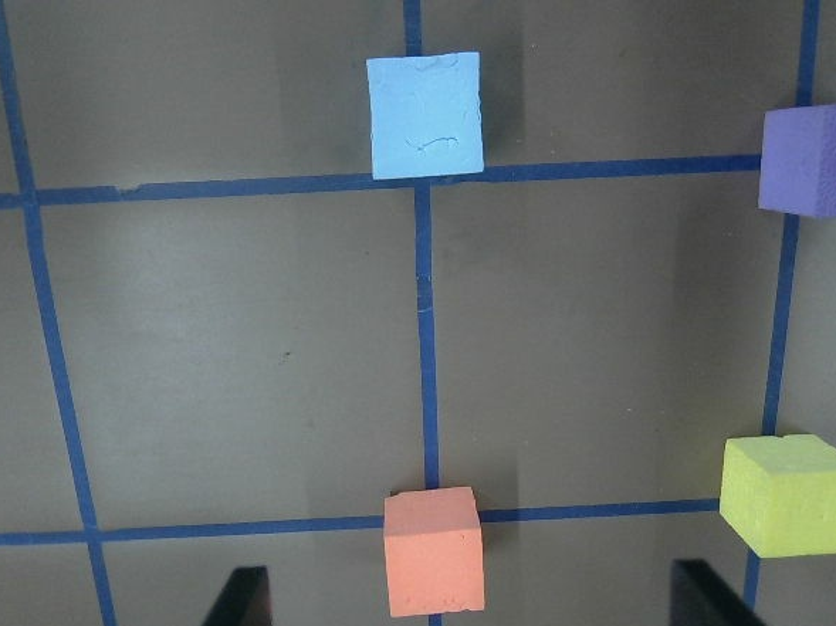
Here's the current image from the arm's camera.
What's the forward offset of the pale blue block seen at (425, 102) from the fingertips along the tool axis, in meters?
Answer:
Estimated 0.202 meters.
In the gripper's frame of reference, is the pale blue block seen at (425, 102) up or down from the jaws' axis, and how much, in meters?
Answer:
Move 0.160 meters up.
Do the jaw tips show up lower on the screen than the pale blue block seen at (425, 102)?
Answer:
Yes.
